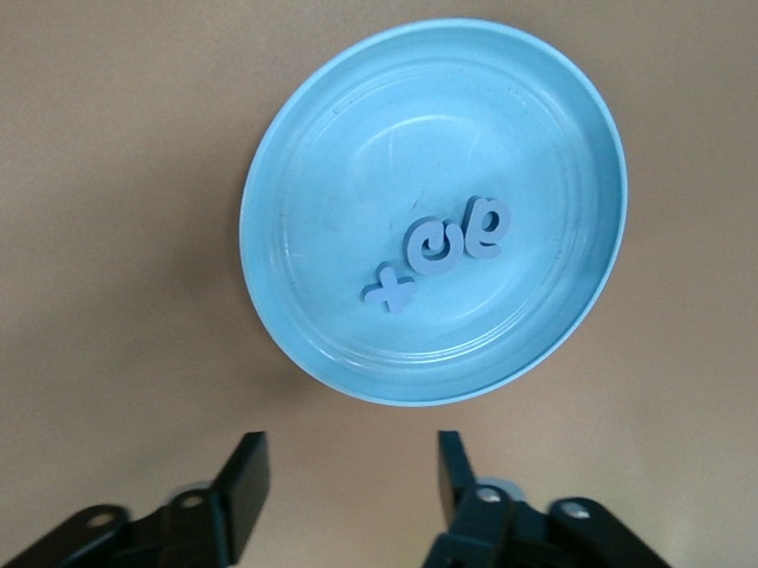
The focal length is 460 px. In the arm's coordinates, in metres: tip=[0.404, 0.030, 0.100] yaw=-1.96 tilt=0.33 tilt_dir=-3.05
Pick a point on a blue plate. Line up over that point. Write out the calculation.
Blue plate: at (435, 198)
Where the gripper would land: (332, 328)
Gap right in the picture: about 0.057 m
Gap up in the picture: about 0.068 m
Picture right, in the arm's axes = (cos(yaw), sin(yaw)) = (cos(-1.96), sin(-1.96)) = (-0.379, -0.925)
Picture up, in the arm's axes = (-sin(yaw), cos(yaw)) = (0.925, -0.379)
Move = gap right * picture right + gap up * picture up = 0.057 * (-0.379, -0.925) + 0.068 * (0.925, -0.379) = (0.041, -0.078) m
Goal = tip + move = (0.404, 0.030) + (0.041, -0.078) = (0.445, -0.048) m
Distance to move = sqrt(0.041^2 + (-0.078)^2) = 0.088 m
Lined up to begin with (within 0.02 m)? 0.088 >= 0.02, so no
